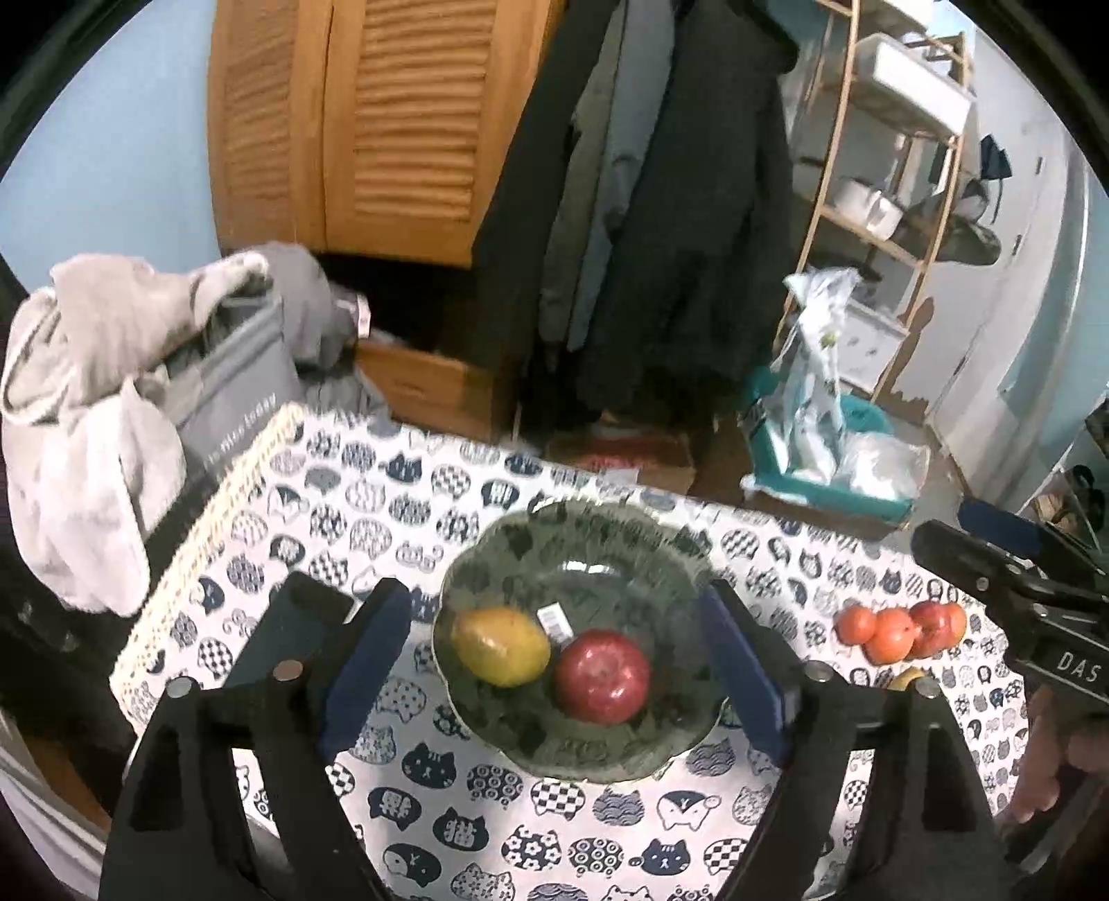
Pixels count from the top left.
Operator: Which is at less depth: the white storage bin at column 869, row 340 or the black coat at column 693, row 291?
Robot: It's the black coat.
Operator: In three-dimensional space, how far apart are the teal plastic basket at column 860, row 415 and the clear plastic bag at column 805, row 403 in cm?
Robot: Somewhere around 29.2 cm.
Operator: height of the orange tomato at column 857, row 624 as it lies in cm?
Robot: Its top is 3.3 cm up.
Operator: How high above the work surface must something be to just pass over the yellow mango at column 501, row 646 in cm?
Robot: Its top is 5.2 cm up.
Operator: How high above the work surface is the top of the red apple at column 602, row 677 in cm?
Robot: It reaches 4.9 cm.
